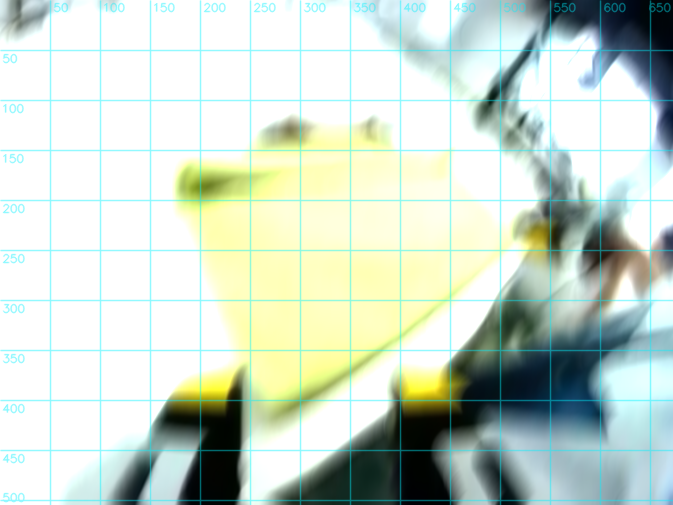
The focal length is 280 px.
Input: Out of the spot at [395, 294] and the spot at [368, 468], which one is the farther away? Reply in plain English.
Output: Seen from the camera, of the spot at [395, 294] and the spot at [368, 468] the further one is the spot at [395, 294].
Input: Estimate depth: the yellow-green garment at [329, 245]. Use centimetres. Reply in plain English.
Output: The yellow-green garment at [329, 245] is at a depth of 19.2 centimeters.
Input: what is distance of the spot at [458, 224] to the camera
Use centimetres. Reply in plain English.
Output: The spot at [458, 224] appears at a camera distance of 28.0 centimeters.
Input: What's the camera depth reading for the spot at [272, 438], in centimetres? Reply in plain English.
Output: The distance from the camera to the spot at [272, 438] is 11.8 centimeters.
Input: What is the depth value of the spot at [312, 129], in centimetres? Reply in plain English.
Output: The distance between the lens and the spot at [312, 129] is 26.9 centimeters.
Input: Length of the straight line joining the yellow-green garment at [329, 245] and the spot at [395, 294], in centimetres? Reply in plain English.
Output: The actual distance between the yellow-green garment at [329, 245] and the spot at [395, 294] is close to 5.7 centimeters.
